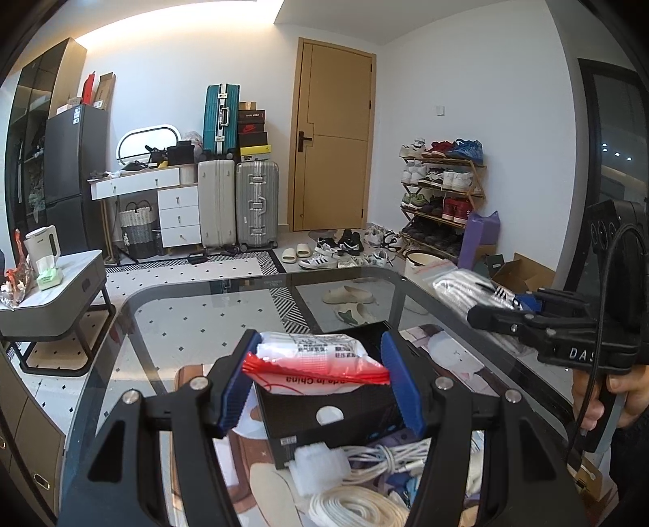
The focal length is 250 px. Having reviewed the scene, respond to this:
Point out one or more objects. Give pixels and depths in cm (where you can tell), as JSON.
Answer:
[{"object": "black open box", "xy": [337, 410], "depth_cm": 25.2}, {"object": "glass table", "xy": [170, 300]}, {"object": "coiled white cord", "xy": [357, 509]}]

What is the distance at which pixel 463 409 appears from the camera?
0.061 metres

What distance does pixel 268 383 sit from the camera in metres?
0.093

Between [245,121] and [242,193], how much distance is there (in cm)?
64.3

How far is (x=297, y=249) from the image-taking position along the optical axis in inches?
77.72

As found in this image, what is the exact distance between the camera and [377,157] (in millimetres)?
2520

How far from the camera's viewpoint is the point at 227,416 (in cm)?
6.6

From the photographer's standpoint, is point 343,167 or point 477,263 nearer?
point 477,263

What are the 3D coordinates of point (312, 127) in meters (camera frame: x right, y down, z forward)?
(-0.106, -1.435, 2.232)

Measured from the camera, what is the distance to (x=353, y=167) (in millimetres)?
2575

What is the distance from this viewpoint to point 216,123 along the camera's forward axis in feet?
5.085

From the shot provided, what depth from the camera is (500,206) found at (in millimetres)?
1322

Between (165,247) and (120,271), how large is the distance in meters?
0.446

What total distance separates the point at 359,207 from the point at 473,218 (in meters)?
1.620

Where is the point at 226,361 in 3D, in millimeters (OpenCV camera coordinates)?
(-37, 36, 87)

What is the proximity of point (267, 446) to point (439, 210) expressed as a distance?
1776 millimetres

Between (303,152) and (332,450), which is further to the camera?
(303,152)

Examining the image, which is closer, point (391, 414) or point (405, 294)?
point (391, 414)
